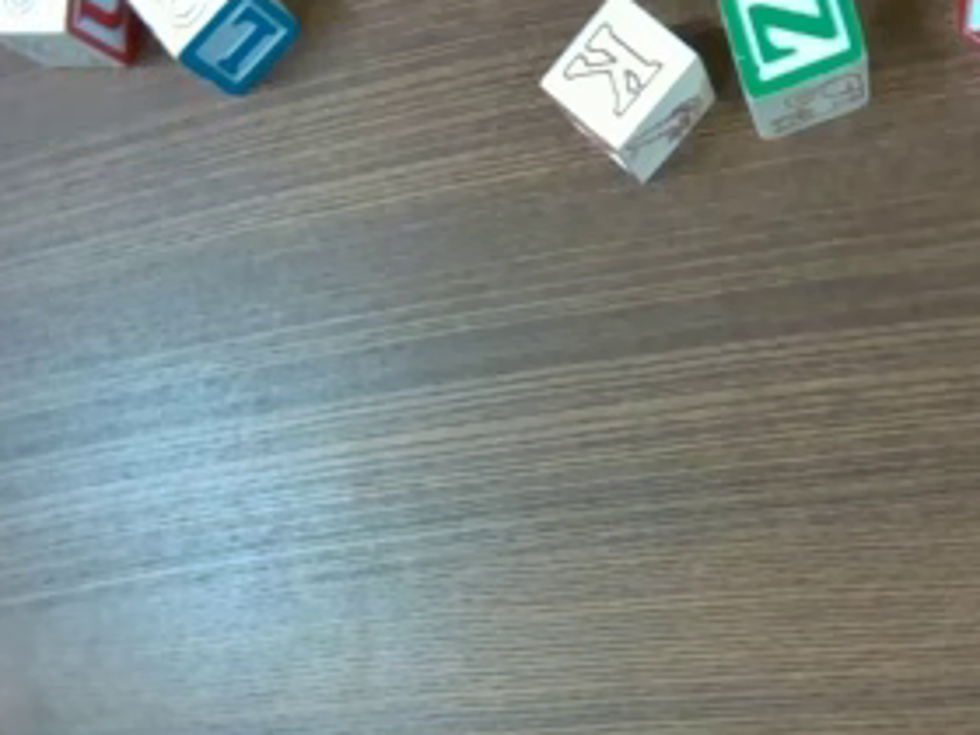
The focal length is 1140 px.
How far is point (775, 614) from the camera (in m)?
0.302
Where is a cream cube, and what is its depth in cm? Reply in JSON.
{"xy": [628, 82], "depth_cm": 28.0}
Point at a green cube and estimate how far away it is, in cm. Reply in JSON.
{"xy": [792, 5], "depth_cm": 27.0}
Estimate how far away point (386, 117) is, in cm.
32.9
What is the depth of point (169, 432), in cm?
34.8
